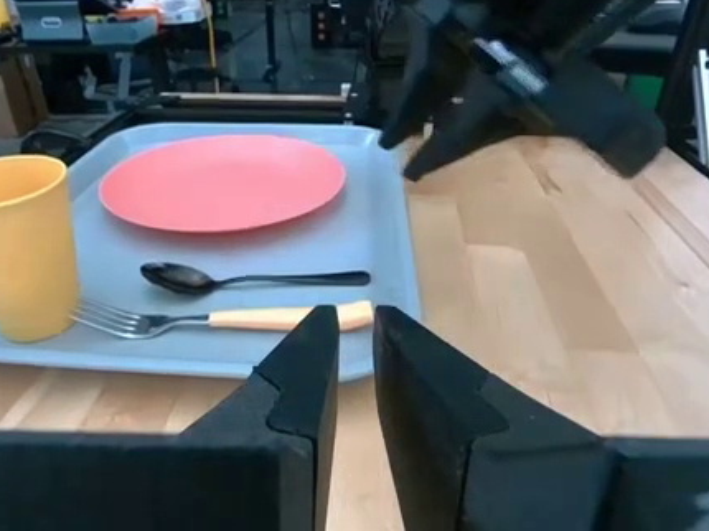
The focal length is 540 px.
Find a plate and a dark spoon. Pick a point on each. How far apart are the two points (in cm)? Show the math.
Plate: at (226, 183), depth ≈ 57.5 cm
Dark spoon: at (172, 276), depth ≈ 39.9 cm
Difference across the image ≈ 8.9 cm
Depth difference = 57.5 - 39.9 = 17.6 cm
Total distance = sqrt(difference across the image^2 + depth difference^2) = sqrt(8.9^2 + 17.6^2) = 19.7 cm
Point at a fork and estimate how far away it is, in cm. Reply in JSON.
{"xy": [131, 325], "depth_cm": 37.3}
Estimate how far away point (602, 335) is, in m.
0.359
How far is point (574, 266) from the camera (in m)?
0.433
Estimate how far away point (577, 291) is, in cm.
40.3
